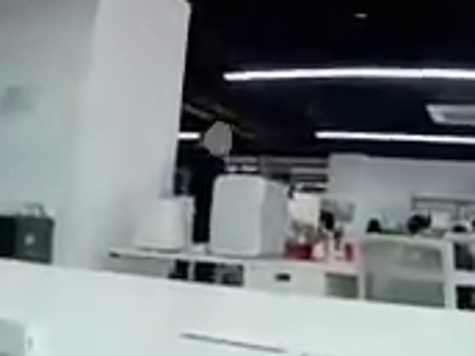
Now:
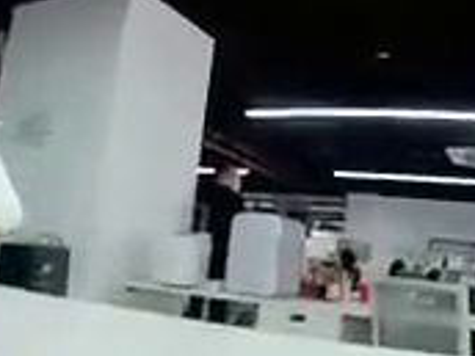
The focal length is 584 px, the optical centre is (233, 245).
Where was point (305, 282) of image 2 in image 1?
[289, 243]
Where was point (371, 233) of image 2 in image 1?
[354, 193]
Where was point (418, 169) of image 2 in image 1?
[400, 128]
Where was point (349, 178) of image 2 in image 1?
[332, 138]
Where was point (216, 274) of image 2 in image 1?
[200, 237]
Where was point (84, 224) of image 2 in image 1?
[66, 194]
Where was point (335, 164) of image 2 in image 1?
[317, 125]
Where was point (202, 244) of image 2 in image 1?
[185, 208]
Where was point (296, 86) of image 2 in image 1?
[275, 49]
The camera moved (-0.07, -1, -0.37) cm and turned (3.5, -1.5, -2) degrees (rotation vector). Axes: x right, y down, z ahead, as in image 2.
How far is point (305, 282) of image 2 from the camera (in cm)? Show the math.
Match in image 1: (289, 243)
Lens distortion: small
With the camera's turn undone = (289, 243) rotated by (-3.5, 1.5, 2) degrees = (304, 281)
Disparity in x = 304 - 305 = -1 px, too small to triangulate
Estimated depth ~ 318.9 cm
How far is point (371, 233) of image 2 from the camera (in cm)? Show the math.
Match in image 1: (354, 193)
Lens distortion: small
With the camera's turn undone = (354, 193) rotated by (-3.5, 1.5, 2) degrees = (371, 233)
Disparity in x = 371 - 371 = 0 px, too small to triangulate
Estimated depth ~ 576.5 cm
